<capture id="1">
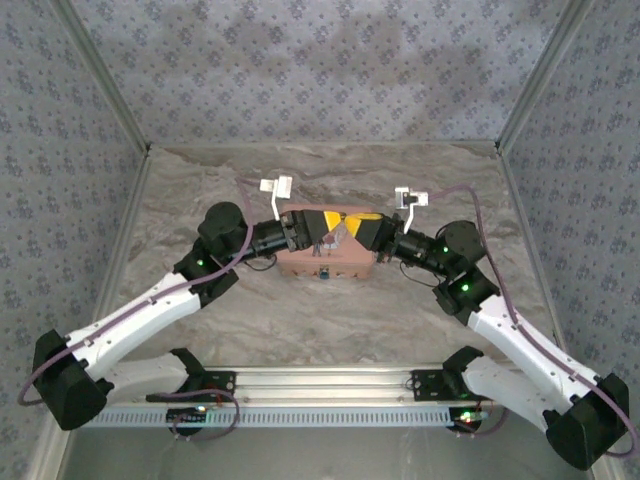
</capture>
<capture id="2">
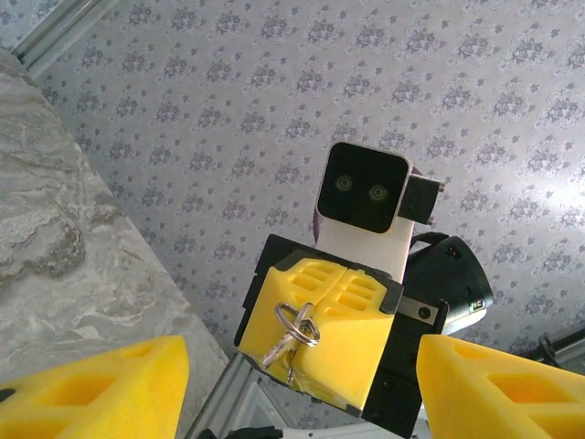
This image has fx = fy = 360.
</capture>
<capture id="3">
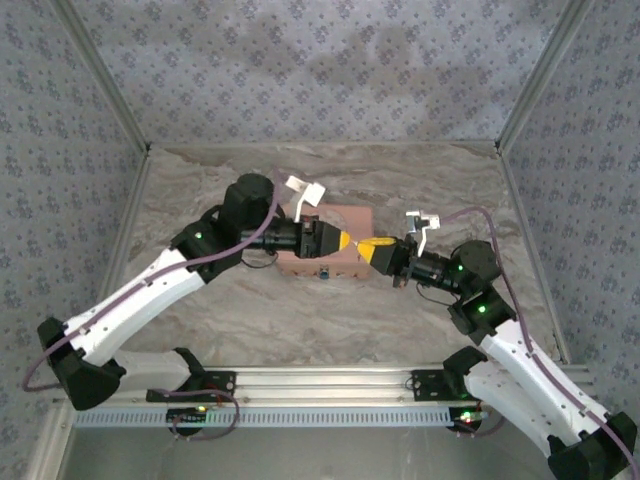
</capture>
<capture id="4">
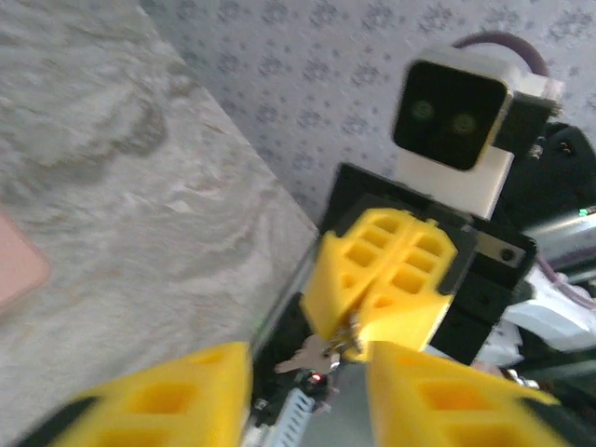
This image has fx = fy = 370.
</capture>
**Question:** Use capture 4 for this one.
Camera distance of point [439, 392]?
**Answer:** Approximately 7.1 centimeters

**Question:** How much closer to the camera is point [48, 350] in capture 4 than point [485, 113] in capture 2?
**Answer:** 29.5 centimeters

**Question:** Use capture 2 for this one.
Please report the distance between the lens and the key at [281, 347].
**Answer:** Approximately 10.7 centimeters

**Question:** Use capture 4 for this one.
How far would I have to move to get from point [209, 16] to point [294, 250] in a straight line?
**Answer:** Approximately 44.8 centimeters

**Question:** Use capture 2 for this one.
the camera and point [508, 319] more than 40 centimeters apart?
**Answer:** Yep

